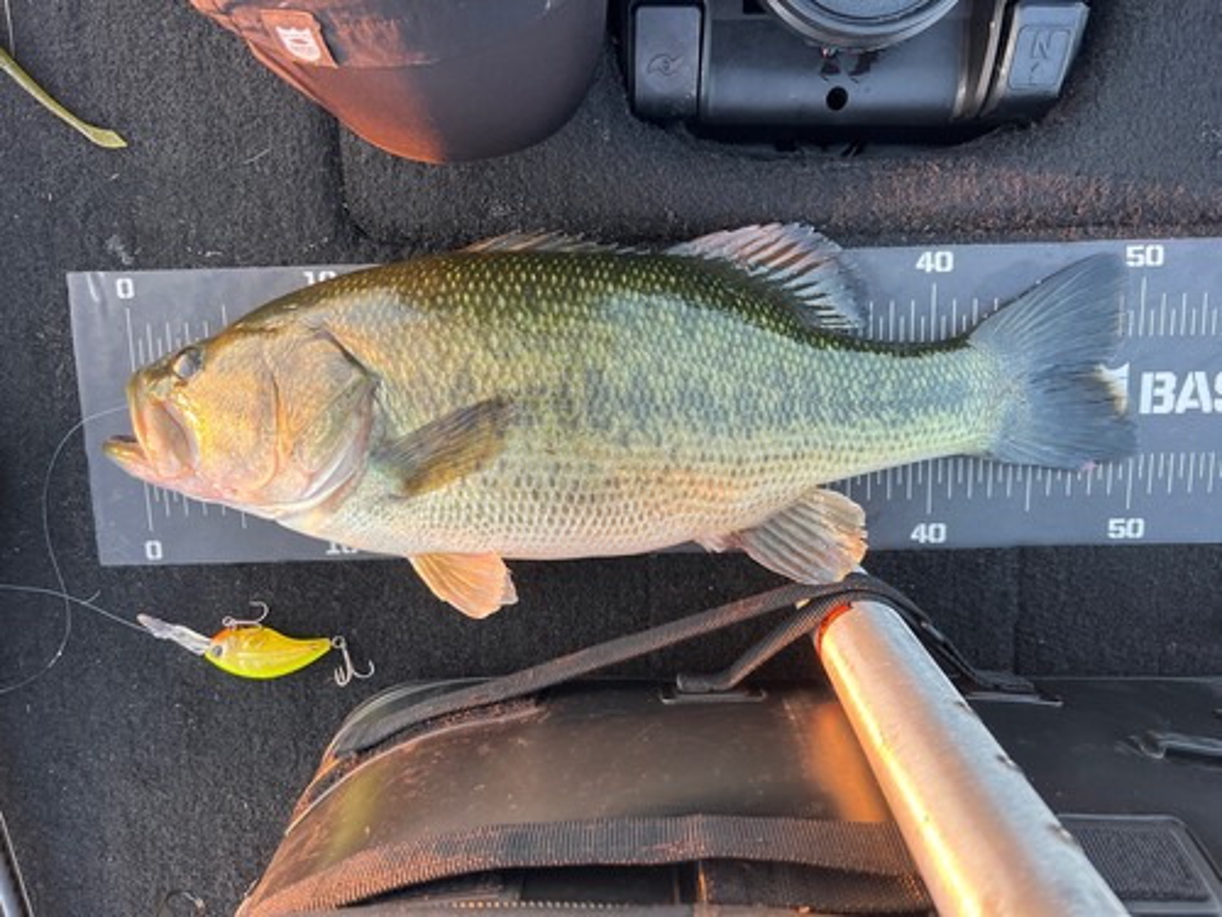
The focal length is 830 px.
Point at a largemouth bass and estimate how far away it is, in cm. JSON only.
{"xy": [612, 402], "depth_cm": 37.2}
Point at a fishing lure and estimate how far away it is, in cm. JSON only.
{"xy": [255, 649], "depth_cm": 47.5}
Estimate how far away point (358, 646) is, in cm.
48.9
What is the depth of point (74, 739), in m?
0.503
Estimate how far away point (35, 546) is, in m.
0.489
